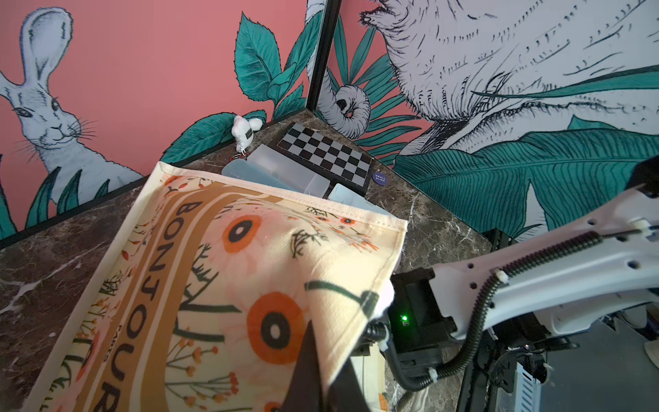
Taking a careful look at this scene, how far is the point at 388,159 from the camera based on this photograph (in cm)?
81.3

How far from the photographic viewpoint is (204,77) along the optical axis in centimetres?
51.4

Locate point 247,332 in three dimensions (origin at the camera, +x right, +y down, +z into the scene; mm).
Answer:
(-36, 59, 109)

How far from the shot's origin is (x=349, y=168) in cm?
65.1

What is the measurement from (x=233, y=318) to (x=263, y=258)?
0.03 m

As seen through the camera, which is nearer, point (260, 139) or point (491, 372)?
point (491, 372)

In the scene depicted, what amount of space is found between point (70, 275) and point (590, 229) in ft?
2.14

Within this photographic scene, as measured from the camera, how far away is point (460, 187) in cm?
70.8

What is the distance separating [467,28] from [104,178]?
0.83 m

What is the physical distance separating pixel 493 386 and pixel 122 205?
0.77 m

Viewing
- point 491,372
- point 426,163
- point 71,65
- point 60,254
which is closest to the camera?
point 71,65

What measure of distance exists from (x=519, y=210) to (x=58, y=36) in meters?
0.99

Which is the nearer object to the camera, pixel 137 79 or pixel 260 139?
pixel 137 79

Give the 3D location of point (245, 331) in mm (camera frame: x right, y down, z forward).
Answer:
(-37, 58, 110)

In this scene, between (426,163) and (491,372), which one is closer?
(491,372)

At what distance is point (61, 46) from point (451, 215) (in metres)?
0.87

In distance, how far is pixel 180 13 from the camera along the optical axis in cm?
41.4

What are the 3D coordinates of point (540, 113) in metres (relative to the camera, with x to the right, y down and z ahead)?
(0.487, -0.182, 0.516)

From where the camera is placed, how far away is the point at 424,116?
0.67m

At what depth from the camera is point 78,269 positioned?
37.3 centimetres

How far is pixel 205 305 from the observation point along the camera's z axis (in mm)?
121

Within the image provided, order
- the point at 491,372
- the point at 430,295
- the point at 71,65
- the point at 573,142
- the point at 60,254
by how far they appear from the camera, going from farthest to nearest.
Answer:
the point at 573,142 > the point at 491,372 > the point at 60,254 > the point at 71,65 > the point at 430,295

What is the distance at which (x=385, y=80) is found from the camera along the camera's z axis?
69.0 centimetres
